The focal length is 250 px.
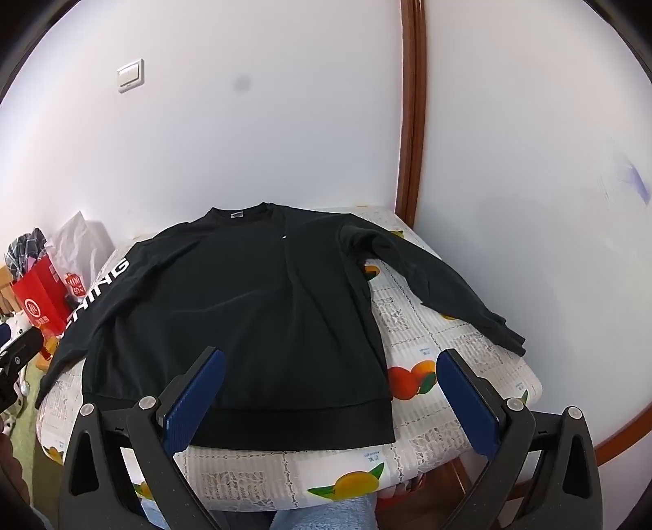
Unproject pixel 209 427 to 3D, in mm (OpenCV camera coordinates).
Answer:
(-142, 177, 228)

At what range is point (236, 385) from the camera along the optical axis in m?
0.276

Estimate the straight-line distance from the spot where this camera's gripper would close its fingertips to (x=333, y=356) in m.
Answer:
0.200

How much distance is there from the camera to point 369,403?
26.2 centimetres

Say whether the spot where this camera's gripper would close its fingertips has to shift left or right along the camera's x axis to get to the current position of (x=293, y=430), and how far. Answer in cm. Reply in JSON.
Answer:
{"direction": "left", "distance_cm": 4.3}

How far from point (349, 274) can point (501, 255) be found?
1.073ft

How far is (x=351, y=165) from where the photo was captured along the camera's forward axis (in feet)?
2.243

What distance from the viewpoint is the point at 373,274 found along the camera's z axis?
484 millimetres

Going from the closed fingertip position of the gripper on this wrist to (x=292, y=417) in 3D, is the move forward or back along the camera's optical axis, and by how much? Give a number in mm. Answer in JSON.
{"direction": "forward", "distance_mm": 121}

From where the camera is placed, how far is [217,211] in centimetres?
66.5

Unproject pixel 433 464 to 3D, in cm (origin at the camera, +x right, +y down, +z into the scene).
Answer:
(11.6, 21.5, 20.6)

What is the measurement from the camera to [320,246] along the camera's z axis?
0.539 meters

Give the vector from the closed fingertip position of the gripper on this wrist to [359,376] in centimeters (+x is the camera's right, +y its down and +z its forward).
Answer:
(3.4, 8.7, 16.0)

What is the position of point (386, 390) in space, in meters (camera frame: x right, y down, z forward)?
(0.066, 0.136, 0.269)

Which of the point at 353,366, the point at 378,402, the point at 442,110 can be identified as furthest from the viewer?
the point at 442,110

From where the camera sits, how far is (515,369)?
0.295 meters

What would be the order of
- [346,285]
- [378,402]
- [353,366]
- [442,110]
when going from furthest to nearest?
1. [442,110]
2. [346,285]
3. [353,366]
4. [378,402]

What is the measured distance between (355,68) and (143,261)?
74.7 centimetres

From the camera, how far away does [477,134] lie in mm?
416

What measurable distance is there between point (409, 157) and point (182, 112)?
2.155 feet

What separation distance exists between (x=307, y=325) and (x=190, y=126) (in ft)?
1.957

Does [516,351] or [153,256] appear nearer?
[516,351]

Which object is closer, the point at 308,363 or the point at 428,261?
the point at 308,363

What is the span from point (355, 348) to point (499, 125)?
0.499 meters

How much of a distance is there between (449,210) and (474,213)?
95 millimetres

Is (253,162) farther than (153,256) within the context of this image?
Yes

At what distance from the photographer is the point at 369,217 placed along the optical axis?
689 millimetres
